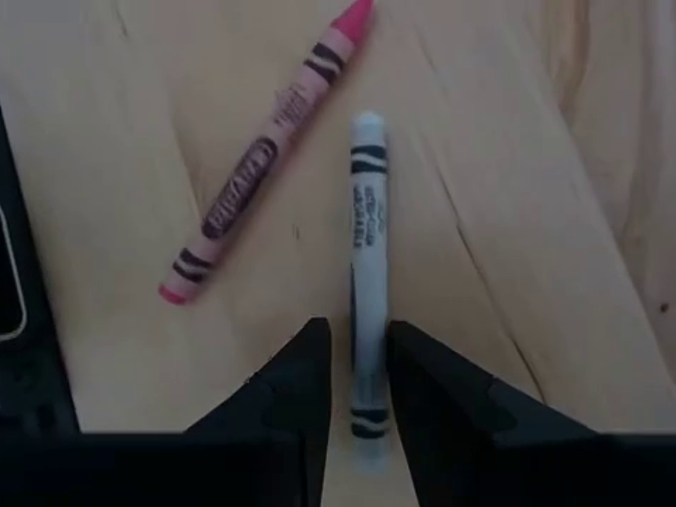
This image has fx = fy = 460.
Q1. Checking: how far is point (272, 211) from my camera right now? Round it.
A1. 4 inches

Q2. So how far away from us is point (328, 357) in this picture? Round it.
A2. 4 inches

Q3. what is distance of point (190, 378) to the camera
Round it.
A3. 4 inches

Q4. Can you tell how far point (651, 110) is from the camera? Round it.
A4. 4 inches

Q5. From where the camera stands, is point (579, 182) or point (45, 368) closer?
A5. point (579, 182)

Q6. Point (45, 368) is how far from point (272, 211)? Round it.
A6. 3 inches

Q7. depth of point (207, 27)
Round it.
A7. 4 inches

